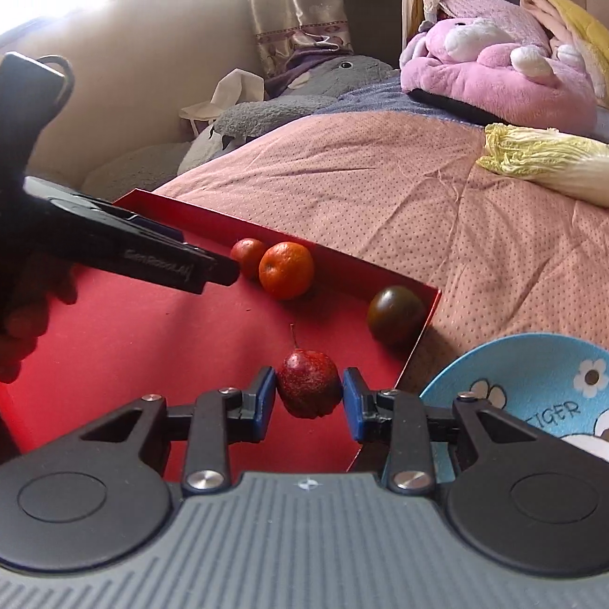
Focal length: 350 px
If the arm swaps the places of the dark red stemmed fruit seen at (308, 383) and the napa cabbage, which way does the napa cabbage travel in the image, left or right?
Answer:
left
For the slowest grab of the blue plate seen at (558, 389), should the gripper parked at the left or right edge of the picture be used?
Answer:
left
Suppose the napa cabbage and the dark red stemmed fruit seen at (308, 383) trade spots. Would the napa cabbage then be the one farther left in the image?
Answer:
yes
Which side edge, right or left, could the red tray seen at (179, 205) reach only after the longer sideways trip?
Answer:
right
